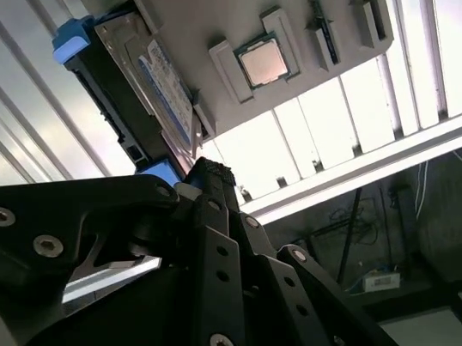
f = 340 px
Judging by the image, how wide do you think the small silver chip is? In m, please.
Answer: 0.031
Find the distance between the small silver chip and the camera. In m, please.
Answer: 0.282
